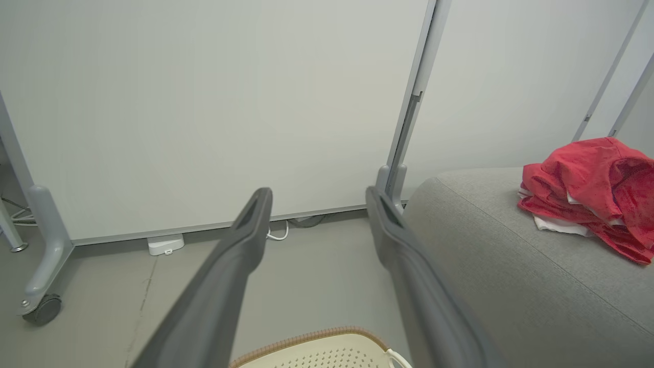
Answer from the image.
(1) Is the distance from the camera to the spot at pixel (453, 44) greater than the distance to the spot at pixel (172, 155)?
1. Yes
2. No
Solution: 1. Yes
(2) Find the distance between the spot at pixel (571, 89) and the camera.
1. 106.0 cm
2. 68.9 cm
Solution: 1. 106.0 cm
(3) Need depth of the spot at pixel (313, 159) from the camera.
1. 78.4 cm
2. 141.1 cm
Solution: 1. 78.4 cm
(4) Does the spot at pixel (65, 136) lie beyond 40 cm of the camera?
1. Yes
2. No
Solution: 1. Yes
